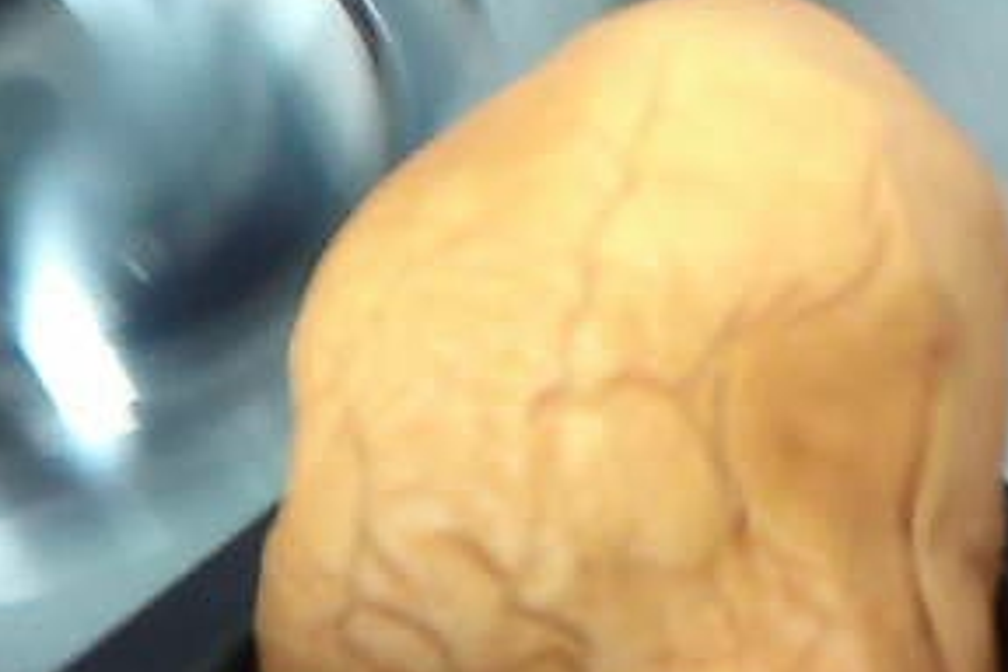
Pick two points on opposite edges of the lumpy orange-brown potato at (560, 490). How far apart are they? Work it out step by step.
Actual size ≈ 4.4 cm
Endpoints: (287, 483), (1001, 503)
Apparent size = √((1001 - 287)² + (503 - 483)²) = 714 px
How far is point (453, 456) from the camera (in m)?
0.089
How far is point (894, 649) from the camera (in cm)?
8.7
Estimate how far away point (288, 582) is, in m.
0.093
